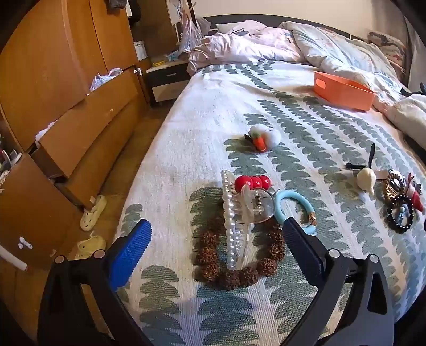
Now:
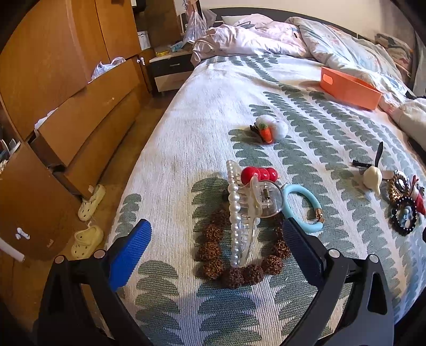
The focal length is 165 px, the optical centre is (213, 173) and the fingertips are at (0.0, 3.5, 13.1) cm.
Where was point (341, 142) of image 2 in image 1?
[334, 146]
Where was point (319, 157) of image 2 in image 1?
[312, 163]
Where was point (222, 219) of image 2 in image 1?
[218, 225]
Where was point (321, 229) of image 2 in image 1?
[314, 232]
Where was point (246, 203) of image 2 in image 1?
[240, 210]
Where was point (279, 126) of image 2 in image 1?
[271, 134]
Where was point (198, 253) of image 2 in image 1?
[196, 257]
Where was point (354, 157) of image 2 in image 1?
[348, 160]
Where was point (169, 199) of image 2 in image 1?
[169, 208]
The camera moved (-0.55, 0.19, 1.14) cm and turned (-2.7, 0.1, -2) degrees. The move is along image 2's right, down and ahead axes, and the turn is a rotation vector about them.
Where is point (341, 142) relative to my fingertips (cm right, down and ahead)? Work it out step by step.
Match in image 1: (334, 146)
Lens distortion: too large to triangulate
Estimated depth ≈ 22.2 cm
Right of the camera ≈ 22.4 cm
Down from the camera ≈ -5.5 cm
Offset = (right, down, depth) − fingertips = (22.4, -5.5, 22.2) − (0.0, 3.5, 13.1) = (22.4, -9.0, 9.1) cm
Between the fingers? no
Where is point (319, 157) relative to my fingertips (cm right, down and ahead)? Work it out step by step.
Match in image 1: (312, 163)
Lens distortion: too large to triangulate
Estimated depth ≈ 21.1 cm
Right of the camera ≈ 15.9 cm
Down from the camera ≈ -2.4 cm
Offset = (right, down, depth) − fingertips = (15.9, -2.4, 21.1) − (0.0, 3.5, 13.1) = (15.9, -5.9, 8.0) cm
Between the fingers? no
